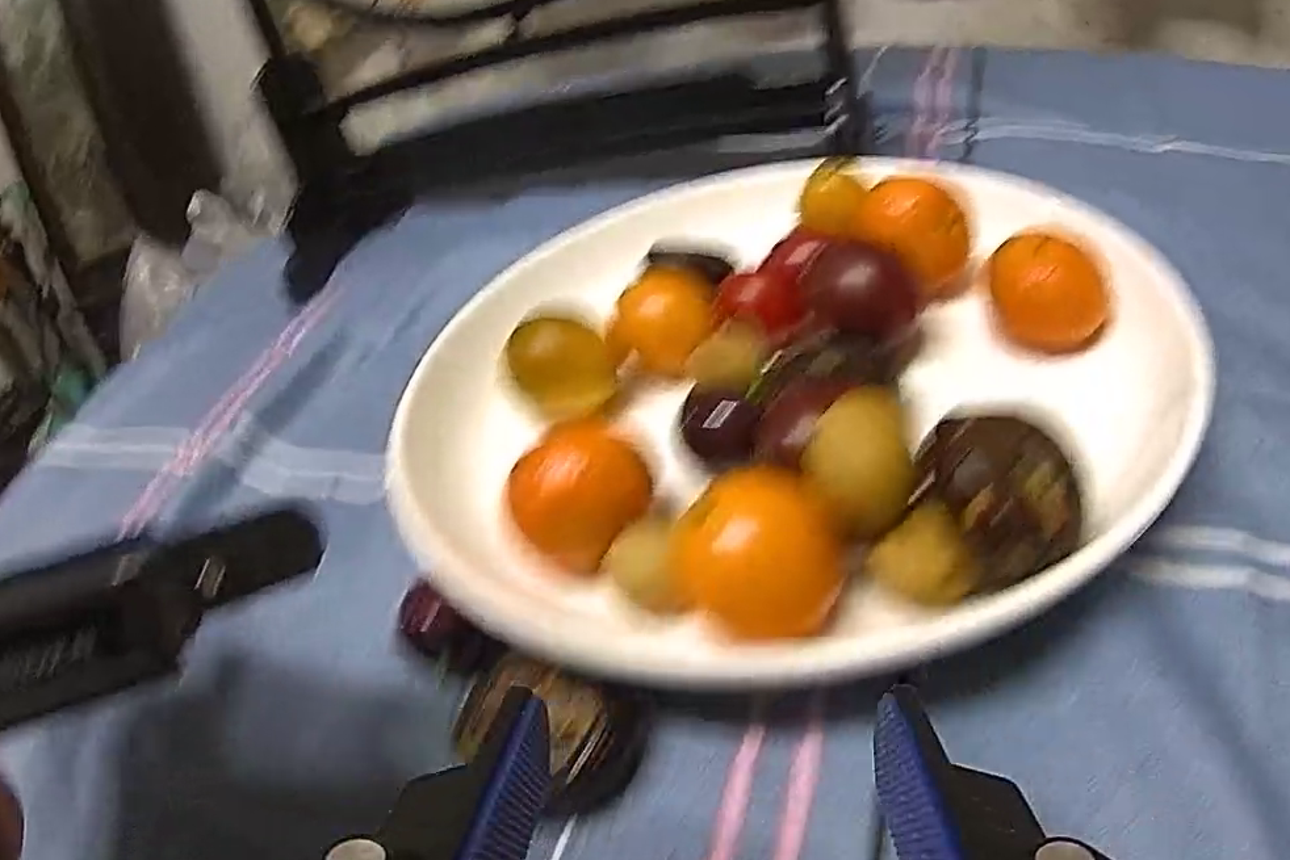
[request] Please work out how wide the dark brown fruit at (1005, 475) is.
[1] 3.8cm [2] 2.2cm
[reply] [1] 3.8cm
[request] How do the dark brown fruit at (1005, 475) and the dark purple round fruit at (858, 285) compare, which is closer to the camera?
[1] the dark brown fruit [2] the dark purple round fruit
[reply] [1] the dark brown fruit
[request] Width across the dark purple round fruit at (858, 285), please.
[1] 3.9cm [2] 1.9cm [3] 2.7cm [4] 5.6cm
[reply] [1] 3.9cm
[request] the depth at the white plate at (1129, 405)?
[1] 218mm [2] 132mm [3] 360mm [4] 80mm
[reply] [1] 218mm
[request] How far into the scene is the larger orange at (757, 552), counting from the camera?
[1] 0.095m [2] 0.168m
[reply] [2] 0.168m
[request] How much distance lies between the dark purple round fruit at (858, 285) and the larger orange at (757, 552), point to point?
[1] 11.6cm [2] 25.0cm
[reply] [1] 11.6cm
